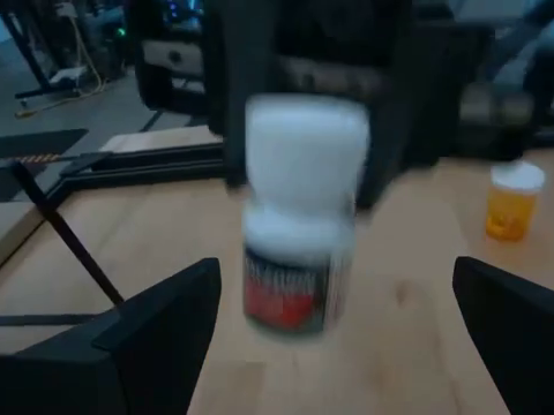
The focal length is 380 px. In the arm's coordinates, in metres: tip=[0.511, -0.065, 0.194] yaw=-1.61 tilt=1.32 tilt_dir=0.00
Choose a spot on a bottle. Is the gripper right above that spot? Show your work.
Bottle: at (301, 219)
Going straight down, the gripper lands at: (339, 276)
Error right in the image ≈ -0.008 m
Error up in the image ≈ 0.004 m
Image right, in the arm's axes = (cos(yaw), sin(yaw)) = (cos(-1.61), sin(-1.61)) = (-0.039, -0.999)
Image up, in the arm's axes = (-sin(yaw), cos(yaw)) = (0.999, -0.039)
Move = error right * image right + error up * image up = -0.008 * (-0.039, -0.999) + 0.004 * (0.999, -0.039) = (0.004, 0.008) m
Goal = tip + move = (0.511, -0.065) + (0.004, 0.008) = (0.515, -0.057) m
Distance to move = sqrt(0.004^2 + 0.008^2) = 0.009 m
Lined up (within 0.02 m)? 0.009 < 0.02, so yes
